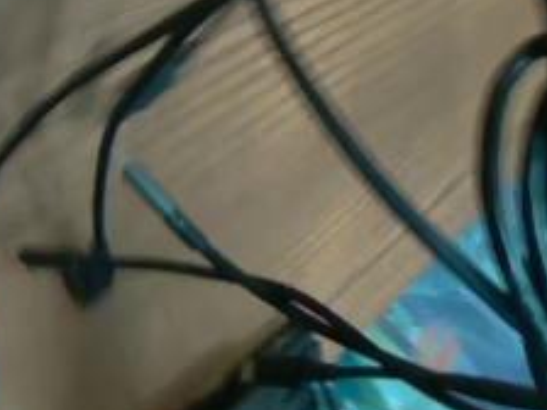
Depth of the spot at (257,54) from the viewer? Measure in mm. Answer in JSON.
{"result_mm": 445}
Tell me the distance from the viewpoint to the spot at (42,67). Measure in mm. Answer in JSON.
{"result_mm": 354}
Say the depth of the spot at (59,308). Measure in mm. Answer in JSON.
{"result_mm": 379}
